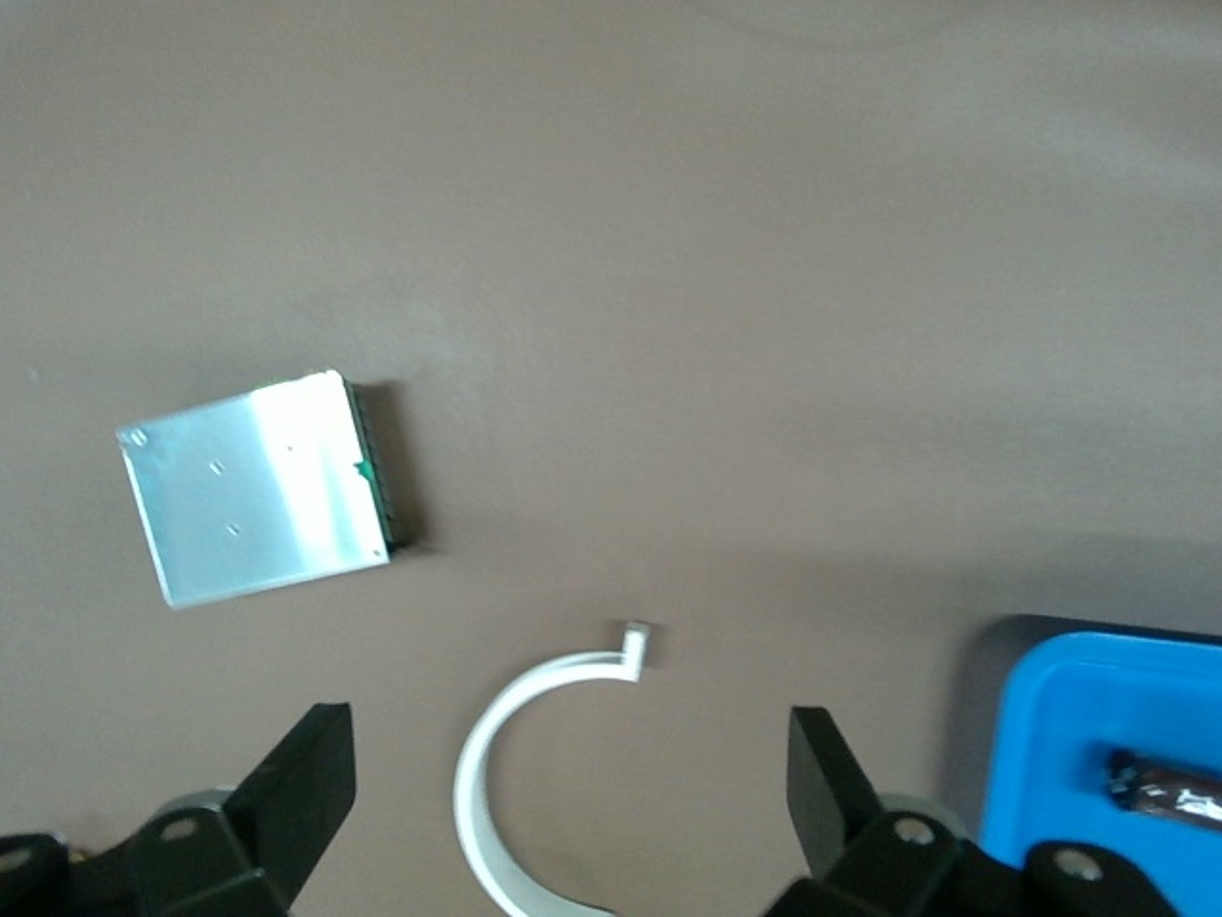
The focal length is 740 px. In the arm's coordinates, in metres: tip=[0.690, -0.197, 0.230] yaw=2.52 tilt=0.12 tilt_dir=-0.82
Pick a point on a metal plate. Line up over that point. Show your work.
Metal plate: at (254, 488)
Going straight down, the gripper lands at: (648, 553)
Offset right in the image ≈ -0.199 m
Offset up in the image ≈ 0.041 m
Image right, in the arm's axes = (cos(yaw), sin(yaw)) = (cos(2.52), sin(2.52)) = (-0.813, 0.582)
Image up, in the arm's axes = (-sin(yaw), cos(yaw)) = (-0.582, -0.813)
Move = offset right × image right + offset up × image up = -0.199 × (-0.813, 0.582) + 0.041 × (-0.582, -0.813) = (0.138, -0.149) m
Target = tip + move = (0.690, -0.197) + (0.138, -0.149) = (0.828, -0.346) m
Length of the move = √(0.138² + (-0.149)²) = 0.203 m
Lined up before moving (within 0.02 m)? 0.203 ≥ 0.02, so no
